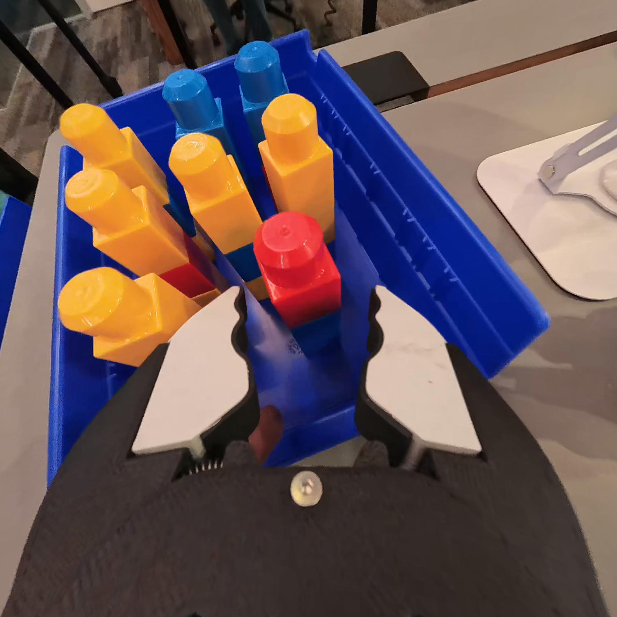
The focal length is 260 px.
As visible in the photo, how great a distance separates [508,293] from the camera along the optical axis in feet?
0.38

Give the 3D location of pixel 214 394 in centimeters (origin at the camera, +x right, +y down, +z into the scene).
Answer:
(-2.6, 2.4, 7.1)

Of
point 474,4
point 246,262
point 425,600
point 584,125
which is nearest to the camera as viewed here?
point 425,600

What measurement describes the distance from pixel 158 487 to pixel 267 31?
248.9 cm

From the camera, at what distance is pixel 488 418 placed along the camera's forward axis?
2.57 inches

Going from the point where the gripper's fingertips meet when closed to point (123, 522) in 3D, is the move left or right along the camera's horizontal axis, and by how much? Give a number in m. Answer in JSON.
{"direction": "left", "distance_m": 0.032}

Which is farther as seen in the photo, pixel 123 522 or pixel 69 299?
pixel 69 299

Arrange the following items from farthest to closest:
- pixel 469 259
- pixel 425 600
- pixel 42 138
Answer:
pixel 42 138 > pixel 469 259 > pixel 425 600

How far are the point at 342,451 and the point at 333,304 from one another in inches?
4.66

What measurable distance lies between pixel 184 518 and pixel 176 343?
0.06 m

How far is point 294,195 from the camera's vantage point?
0.15 meters

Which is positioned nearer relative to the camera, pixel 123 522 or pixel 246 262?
pixel 123 522

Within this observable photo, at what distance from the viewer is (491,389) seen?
0.07 meters

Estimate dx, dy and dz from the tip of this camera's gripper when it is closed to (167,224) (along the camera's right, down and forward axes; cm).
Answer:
(-8.5, -4.0, 1.4)

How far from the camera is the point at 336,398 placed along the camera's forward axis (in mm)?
199

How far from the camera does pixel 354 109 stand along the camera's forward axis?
0.18 metres

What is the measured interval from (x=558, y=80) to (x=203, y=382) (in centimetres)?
48.3

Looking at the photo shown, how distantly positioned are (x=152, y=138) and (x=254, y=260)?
0.564 feet

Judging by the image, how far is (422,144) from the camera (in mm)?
289

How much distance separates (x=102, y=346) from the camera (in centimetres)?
10.9

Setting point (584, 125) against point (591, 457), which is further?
point (584, 125)

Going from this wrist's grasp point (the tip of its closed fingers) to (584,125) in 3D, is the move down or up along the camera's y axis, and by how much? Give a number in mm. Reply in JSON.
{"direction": "up", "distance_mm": 181}

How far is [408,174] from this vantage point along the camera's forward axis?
0.15 m

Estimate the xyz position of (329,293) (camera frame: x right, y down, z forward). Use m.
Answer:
(0.010, -0.007, 0.119)

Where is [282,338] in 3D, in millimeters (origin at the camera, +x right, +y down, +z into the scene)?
(-22, 26, 221)

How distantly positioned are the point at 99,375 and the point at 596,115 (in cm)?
50.0

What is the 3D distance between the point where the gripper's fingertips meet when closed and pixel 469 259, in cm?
8.4
